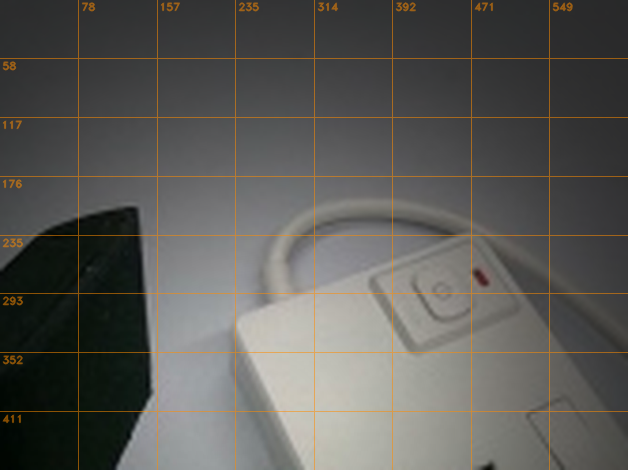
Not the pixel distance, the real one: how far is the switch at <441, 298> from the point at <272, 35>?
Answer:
16 centimeters
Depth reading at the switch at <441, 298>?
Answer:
24 centimeters
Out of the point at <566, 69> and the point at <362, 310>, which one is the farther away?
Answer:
the point at <566, 69>
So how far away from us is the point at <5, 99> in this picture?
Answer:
32 centimeters
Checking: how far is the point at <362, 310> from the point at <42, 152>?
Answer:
14 centimeters
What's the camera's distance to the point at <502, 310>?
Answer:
24 centimeters
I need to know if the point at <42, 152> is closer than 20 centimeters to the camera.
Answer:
no
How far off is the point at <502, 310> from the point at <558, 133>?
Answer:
11 centimeters
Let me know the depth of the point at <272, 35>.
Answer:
35 centimeters
